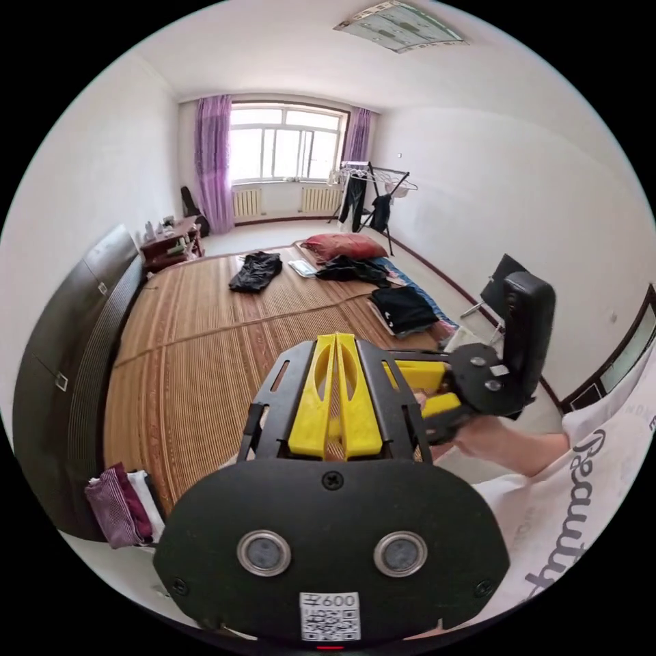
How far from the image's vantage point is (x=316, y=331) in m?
0.951

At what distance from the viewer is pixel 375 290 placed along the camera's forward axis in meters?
1.206

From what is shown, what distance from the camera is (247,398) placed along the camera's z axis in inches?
27.79
